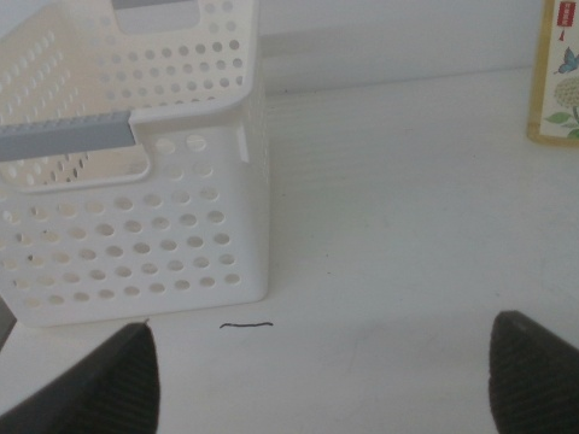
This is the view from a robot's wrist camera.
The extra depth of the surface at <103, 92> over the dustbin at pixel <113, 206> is 22.9 centimetres.
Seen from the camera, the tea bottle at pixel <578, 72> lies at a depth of 40.0 centimetres.
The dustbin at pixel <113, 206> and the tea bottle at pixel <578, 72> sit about 34.1 centimetres from each other.
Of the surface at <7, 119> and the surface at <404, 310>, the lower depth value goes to the surface at <404, 310>.
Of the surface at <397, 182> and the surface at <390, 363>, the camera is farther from the surface at <397, 182>.
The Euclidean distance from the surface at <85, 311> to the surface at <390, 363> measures 18.0 centimetres.
